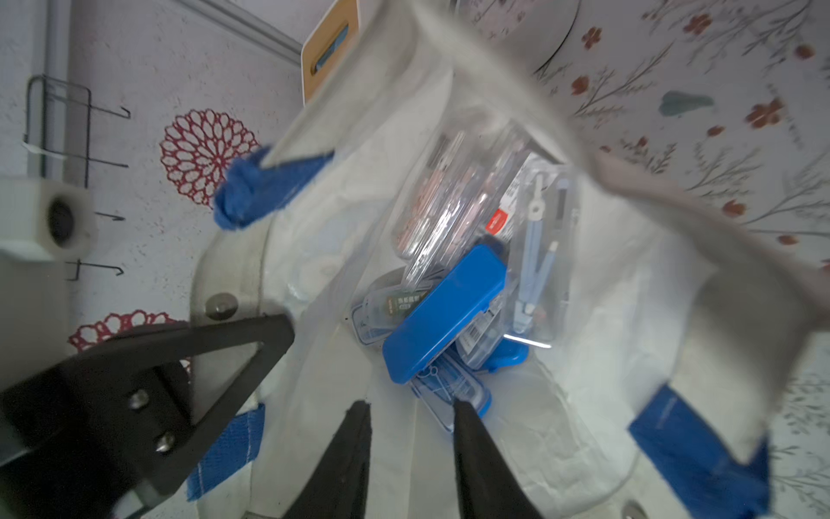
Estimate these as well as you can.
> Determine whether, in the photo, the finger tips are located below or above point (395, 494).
Above.
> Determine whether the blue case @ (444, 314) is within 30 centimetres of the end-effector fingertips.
Yes.
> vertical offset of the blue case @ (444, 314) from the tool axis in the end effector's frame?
8.5 centimetres down.
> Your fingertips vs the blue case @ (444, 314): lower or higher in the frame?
Lower.
